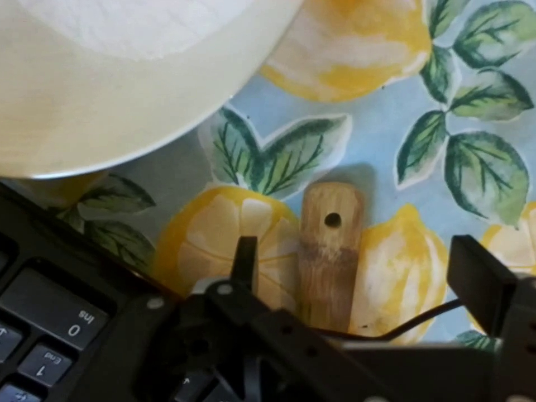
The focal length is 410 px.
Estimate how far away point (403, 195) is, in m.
0.183
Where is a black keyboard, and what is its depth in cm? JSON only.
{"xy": [20, 318], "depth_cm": 13.8}
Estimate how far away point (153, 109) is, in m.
0.141
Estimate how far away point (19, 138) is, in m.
0.141
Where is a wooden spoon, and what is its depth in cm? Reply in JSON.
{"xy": [330, 251], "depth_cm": 18.1}
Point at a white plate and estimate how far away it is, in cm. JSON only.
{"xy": [143, 111], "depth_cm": 14.2}
